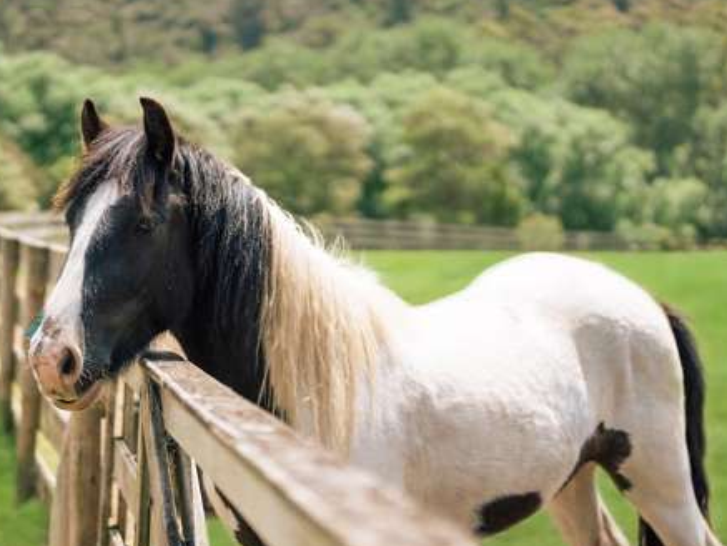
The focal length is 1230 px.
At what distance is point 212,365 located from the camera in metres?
3.20

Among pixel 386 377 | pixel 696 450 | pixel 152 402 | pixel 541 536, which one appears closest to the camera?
pixel 152 402

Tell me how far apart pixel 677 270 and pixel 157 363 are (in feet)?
56.3

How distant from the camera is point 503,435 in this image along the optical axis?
12.1 ft

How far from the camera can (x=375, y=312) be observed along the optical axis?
11.2 feet

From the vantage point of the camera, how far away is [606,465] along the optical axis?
4310 millimetres

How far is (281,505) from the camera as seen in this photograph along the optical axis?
1.26m

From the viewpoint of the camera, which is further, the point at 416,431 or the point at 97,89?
the point at 97,89

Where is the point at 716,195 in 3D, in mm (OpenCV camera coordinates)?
(19041, -4176, 66177)

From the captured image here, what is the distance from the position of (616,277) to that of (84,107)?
207 centimetres

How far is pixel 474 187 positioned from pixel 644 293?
190ft

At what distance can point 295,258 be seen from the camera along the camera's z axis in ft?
10.5

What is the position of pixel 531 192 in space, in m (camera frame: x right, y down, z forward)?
(9.53, -4.58, 69.65)

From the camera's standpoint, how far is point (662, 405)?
430cm

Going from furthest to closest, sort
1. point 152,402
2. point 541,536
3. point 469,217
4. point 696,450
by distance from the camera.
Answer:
point 469,217, point 541,536, point 696,450, point 152,402

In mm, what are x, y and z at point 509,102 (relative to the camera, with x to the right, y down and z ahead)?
(9364, -10906, 78584)

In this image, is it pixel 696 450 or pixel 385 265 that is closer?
pixel 696 450

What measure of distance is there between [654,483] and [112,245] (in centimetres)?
224

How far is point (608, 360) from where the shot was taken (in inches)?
166

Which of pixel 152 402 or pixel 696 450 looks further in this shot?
pixel 696 450

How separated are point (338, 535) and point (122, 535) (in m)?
3.22

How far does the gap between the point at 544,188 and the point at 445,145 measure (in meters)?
8.82

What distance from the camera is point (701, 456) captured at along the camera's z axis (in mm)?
4556
